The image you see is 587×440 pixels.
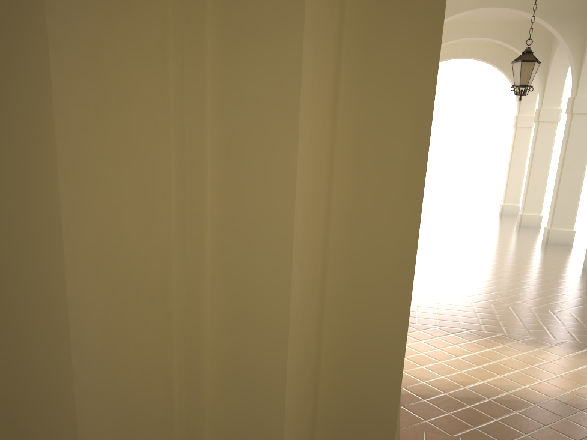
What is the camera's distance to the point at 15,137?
1101 mm

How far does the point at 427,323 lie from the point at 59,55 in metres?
6.84

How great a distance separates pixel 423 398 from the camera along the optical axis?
4.93 m

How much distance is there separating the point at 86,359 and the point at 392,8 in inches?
83.6

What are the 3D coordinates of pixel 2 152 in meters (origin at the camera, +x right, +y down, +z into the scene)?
(-0.59, -0.13, 1.11)

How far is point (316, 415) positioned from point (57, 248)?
2097 mm

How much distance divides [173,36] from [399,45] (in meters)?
1.36

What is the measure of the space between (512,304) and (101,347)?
27.6ft

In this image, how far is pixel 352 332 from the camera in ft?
9.24

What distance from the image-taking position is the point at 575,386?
5387 millimetres

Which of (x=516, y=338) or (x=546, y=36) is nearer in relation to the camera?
(x=516, y=338)

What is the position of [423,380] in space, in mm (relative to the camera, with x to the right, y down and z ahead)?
(1366, 1680, 5340)

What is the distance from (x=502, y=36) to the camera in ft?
60.9

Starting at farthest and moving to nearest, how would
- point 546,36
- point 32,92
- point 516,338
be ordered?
point 546,36 > point 516,338 > point 32,92

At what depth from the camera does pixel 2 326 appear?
117 cm

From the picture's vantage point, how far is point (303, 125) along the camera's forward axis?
5.98 feet

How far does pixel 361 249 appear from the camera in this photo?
9.05 feet

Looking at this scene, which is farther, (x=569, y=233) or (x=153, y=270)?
(x=569, y=233)

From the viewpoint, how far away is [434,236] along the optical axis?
51.2ft

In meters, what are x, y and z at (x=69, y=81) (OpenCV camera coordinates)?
(-0.45, -0.28, 1.13)

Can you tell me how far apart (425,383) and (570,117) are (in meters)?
12.2

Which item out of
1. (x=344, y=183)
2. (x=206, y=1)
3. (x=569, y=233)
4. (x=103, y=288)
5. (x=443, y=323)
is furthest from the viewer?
(x=569, y=233)
